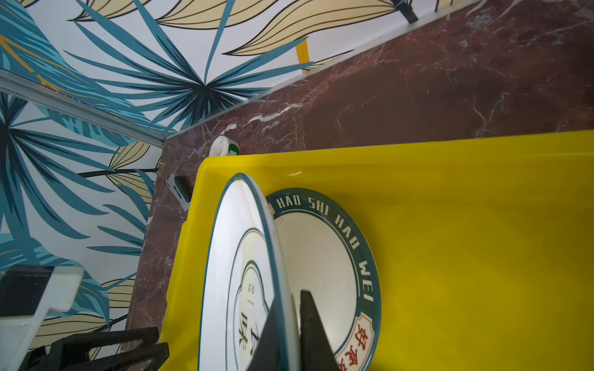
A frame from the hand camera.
330 mm — is the spot at pixel (46, 294) closer than that to the camera? Yes or no?
Answer: Yes.
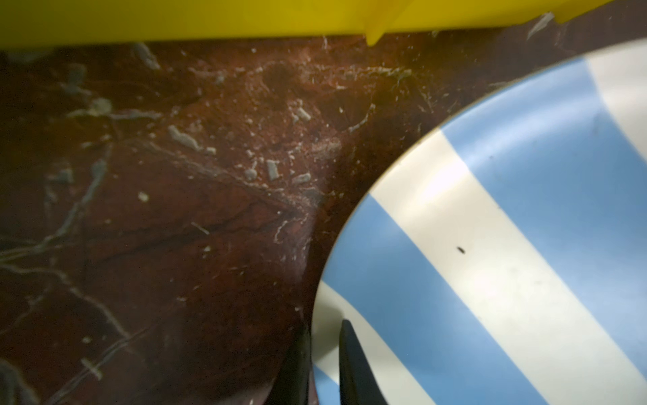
47 mm — is the spot at pixel (266, 274) closer than that to the camera? Yes or no?
Answer: No.
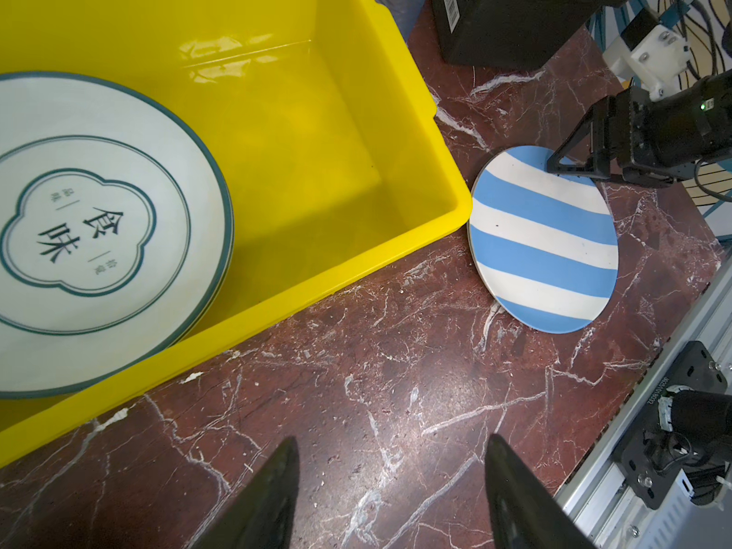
490 mm — is the spot at pixel (74, 473) closer than that to the camera? Yes or no?
Answer: Yes.
